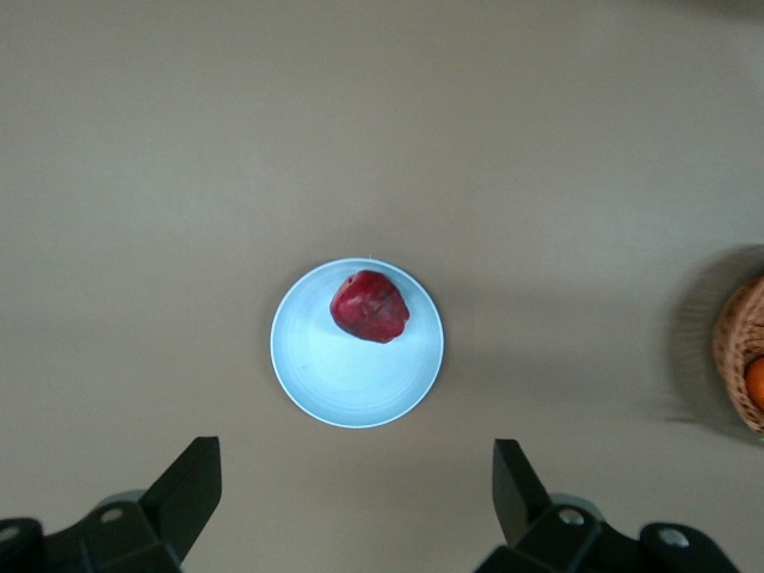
Q: Looking at the picture, what's the actual width of the plate at (353, 382)?
A: 199 millimetres
Q: How wide does the dark red apple at (367, 307) measure?
A: 80 millimetres
Q: Measure the straight-line distance from the dark red apple at (367, 307) to the basket at (738, 331).
A: 419 millimetres
